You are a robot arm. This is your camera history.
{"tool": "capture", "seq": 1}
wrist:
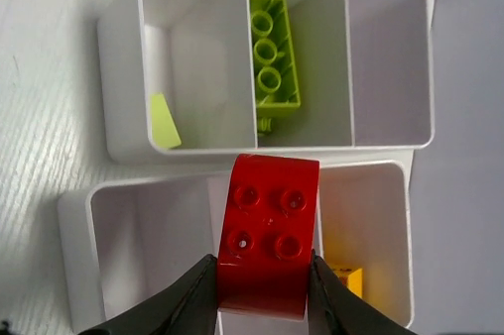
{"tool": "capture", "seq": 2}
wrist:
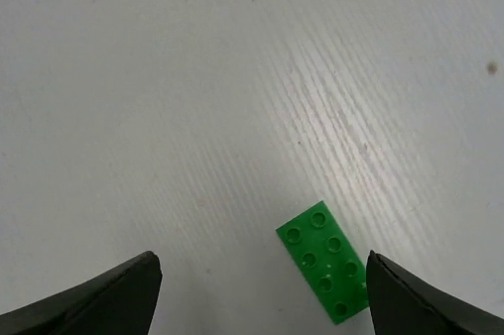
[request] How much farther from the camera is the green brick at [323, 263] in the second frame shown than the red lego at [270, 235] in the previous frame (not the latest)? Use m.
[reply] 0.085 meters
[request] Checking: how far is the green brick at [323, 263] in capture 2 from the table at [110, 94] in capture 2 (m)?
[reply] 0.164 meters
